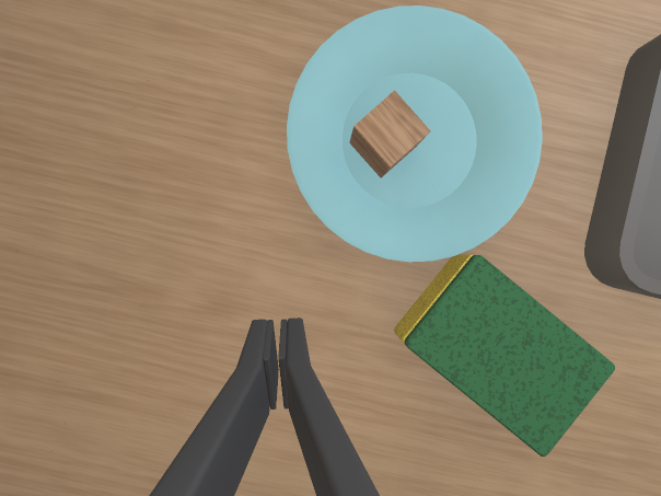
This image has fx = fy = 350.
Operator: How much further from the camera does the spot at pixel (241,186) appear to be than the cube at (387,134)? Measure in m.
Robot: Just about 0.030 m.
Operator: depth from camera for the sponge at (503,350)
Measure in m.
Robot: Close to 0.183 m.
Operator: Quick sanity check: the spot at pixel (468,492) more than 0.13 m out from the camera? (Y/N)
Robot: Y
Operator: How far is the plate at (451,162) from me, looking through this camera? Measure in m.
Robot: Close to 0.213 m.
